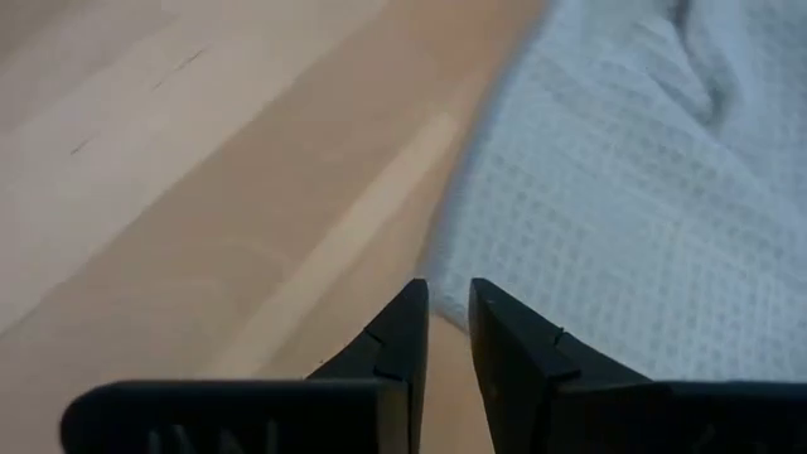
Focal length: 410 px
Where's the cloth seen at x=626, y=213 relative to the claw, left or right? right
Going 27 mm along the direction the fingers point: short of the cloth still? yes
